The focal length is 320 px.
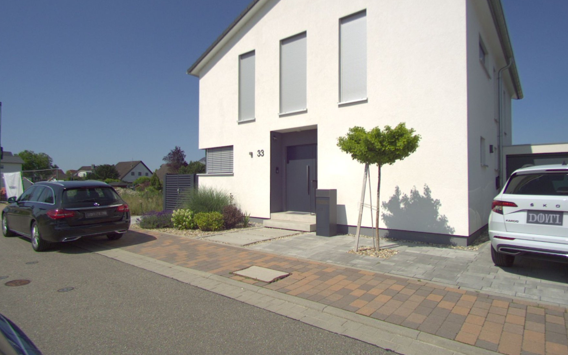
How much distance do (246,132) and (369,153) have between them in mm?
5607

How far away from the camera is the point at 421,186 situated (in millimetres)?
7357

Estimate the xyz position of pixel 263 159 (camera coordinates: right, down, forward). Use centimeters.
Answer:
(-65, -55, 1023)

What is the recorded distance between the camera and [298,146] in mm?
10308

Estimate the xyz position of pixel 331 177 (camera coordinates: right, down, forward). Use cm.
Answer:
(128, 0, 876)

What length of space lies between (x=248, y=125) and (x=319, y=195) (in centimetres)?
349

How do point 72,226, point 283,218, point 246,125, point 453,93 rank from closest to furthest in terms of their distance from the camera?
point 72,226
point 453,93
point 283,218
point 246,125

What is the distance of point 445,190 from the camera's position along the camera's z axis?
7071 mm

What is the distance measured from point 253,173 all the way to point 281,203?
131 cm

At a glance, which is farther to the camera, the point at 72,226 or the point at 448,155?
the point at 448,155

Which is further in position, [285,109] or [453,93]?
[285,109]

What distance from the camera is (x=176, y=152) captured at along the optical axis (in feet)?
192

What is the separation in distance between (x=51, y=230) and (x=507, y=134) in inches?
637

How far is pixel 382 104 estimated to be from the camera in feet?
26.0

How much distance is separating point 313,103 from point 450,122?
3.56m

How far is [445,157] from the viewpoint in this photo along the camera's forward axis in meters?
7.05

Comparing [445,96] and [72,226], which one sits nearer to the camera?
[72,226]

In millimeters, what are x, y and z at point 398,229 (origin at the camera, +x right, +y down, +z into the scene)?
(2664, 1171, 7661)

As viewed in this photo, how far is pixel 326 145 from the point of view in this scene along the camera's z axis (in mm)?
8859

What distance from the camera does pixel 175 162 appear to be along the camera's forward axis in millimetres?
57883

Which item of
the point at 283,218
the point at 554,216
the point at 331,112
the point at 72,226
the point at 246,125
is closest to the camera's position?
the point at 554,216

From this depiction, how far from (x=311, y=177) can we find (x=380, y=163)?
3.56m

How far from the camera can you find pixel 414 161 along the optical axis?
745 centimetres
